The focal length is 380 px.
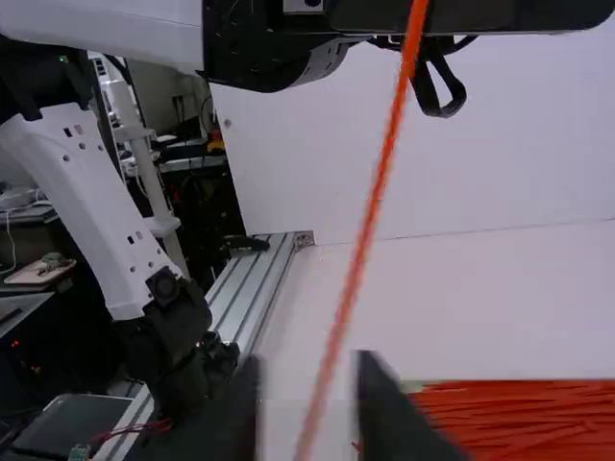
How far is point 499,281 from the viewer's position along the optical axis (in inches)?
24.02

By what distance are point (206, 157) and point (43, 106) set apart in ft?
4.35

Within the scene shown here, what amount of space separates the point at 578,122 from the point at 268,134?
56.9 centimetres

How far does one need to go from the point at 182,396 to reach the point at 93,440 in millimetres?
30

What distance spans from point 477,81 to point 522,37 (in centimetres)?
9.1

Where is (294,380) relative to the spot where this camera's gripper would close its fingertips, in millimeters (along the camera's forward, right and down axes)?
(395, -19, 155)

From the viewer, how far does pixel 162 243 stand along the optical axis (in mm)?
1067

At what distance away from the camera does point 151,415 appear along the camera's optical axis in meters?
0.07

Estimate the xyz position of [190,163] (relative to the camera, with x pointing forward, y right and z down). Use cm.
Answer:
(161.6, -50.7, -30.6)

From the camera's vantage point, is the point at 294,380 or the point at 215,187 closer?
the point at 294,380

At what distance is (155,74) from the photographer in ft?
4.76

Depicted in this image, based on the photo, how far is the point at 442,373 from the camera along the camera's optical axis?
8.2cm

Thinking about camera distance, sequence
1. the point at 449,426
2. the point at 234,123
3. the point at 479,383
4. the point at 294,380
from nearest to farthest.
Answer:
the point at 449,426 → the point at 479,383 → the point at 294,380 → the point at 234,123

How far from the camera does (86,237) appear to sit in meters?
0.33

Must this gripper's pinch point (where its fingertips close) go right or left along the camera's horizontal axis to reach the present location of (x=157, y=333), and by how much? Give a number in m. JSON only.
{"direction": "left", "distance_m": 0.142}

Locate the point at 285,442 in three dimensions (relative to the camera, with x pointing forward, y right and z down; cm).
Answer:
(41.2, -2.5, 22.8)

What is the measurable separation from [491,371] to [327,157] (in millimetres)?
476

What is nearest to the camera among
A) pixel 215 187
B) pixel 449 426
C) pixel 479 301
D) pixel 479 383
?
pixel 449 426

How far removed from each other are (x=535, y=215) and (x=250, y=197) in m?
0.58

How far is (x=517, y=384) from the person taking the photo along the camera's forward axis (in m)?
0.42

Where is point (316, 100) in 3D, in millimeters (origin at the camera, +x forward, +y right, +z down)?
(711, 15, -254)

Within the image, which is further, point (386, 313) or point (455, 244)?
point (455, 244)

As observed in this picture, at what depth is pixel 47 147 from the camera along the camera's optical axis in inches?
11.90

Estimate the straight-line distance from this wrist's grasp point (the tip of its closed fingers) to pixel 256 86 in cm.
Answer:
16.0

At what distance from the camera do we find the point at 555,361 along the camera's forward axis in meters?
0.45

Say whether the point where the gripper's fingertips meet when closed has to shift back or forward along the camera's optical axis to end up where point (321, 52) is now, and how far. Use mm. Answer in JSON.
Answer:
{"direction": "forward", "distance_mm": 96}

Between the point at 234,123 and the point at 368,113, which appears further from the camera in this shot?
the point at 234,123
